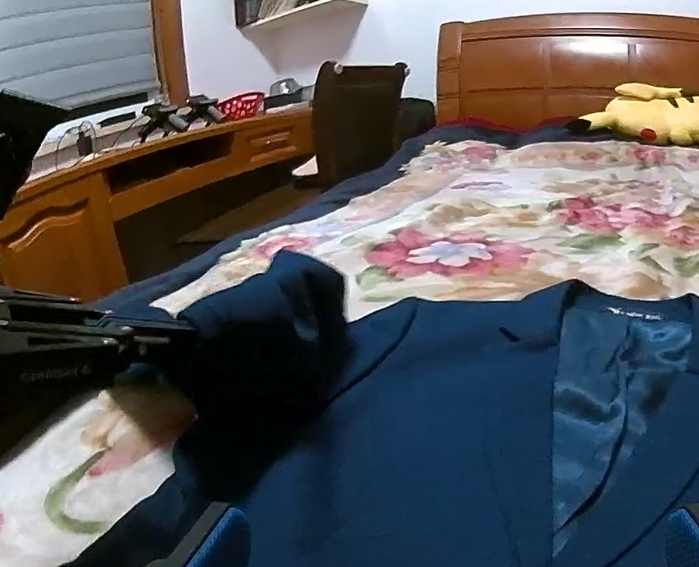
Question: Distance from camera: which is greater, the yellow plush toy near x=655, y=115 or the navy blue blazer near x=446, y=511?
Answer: yellow plush toy

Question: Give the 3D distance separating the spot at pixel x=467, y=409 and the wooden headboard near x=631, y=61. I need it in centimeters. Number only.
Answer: 158.5

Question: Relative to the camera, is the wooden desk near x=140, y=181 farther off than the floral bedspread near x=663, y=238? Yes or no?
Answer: yes

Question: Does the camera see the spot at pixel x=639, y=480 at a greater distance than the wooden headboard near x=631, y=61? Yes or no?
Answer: no

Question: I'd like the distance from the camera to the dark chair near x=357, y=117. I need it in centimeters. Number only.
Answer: 136.1

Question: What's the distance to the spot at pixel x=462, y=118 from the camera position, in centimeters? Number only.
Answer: 163.2

